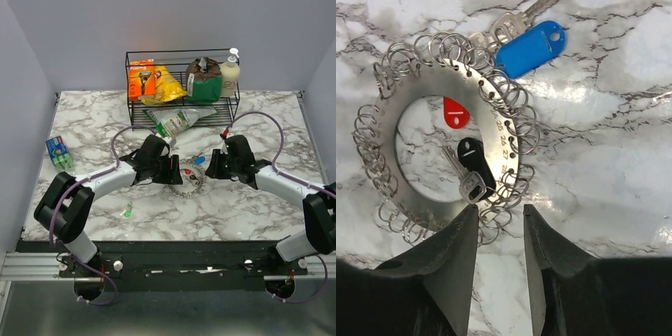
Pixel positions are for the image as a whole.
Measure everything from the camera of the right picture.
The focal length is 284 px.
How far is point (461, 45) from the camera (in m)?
0.206
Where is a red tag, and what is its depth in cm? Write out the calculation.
Location: (455, 112)
Edge pixels: (457, 101), (457, 129)
Size in the image = 129 − 101 = 28 px
True size ≈ 2.0 cm
Distance from the camera = focal length × true size ÷ size in the image = 284 × 2.0 ÷ 28 = 20.3 cm
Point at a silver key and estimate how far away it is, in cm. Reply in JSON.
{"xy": [468, 184], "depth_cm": 21.9}
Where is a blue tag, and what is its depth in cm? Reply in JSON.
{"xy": [531, 48], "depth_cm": 18.2}
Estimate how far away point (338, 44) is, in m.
0.250
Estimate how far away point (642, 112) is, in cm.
16.9
